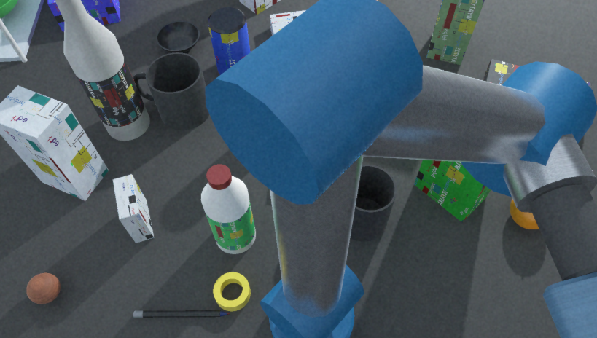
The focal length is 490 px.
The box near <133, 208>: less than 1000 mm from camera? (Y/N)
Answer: Y
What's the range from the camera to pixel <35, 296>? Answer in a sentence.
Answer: The estimated depth of pixel <35, 296> from the camera is 676 mm.
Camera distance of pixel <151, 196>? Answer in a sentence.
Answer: The camera's distance to pixel <151, 196> comes out to 799 mm.
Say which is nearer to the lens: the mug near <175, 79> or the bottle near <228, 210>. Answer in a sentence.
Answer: Comparing the mug near <175, 79> and the bottle near <228, 210>, the smaller distance from the camera belongs to the bottle.
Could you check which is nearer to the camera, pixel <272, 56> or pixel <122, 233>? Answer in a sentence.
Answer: Looking at pixel <272, 56> and pixel <122, 233>, what sits nearer the lens is pixel <272, 56>.
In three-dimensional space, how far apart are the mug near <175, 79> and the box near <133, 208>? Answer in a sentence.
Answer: distance from the mug near <175, 79> to the box near <133, 208> is roughly 288 mm
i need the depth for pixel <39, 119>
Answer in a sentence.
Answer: The z-distance from the camera to pixel <39, 119> is 667 mm.
